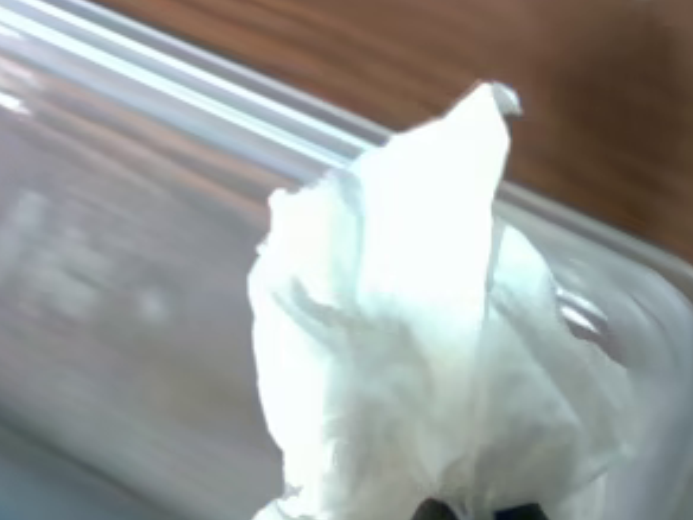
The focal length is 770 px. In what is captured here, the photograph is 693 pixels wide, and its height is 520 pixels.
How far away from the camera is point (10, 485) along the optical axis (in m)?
0.276

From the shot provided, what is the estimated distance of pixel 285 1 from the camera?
279mm

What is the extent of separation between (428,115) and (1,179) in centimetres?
15.2

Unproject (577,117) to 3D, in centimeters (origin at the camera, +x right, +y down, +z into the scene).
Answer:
(7.6, -4.7, 24.6)

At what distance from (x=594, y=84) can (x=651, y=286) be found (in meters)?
0.070

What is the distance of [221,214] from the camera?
10.67 inches

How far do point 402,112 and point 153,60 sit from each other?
0.092 metres

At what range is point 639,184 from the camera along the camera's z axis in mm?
238

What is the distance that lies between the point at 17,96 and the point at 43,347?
91mm

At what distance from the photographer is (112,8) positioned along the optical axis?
0.295 meters

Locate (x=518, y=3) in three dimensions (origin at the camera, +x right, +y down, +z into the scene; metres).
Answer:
(0.059, -0.087, 0.257)

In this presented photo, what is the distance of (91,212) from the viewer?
0.283 m

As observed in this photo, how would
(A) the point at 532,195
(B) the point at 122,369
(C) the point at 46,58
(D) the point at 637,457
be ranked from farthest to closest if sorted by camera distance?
(C) the point at 46,58
(B) the point at 122,369
(A) the point at 532,195
(D) the point at 637,457

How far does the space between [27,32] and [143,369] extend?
0.132m

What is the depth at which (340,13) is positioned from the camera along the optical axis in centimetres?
27.3

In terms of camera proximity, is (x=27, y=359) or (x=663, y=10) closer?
(x=663, y=10)

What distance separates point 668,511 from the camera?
0.721 feet

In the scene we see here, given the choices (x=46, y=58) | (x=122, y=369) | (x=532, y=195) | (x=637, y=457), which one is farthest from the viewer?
(x=46, y=58)

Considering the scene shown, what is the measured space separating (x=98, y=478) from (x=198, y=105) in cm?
12.9

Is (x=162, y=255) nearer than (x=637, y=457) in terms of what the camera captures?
No

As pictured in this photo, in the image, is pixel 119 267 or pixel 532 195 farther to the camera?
pixel 119 267

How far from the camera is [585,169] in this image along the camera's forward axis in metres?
0.244

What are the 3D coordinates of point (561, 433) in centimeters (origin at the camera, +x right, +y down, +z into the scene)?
(2.5, 2.0, 8.8)
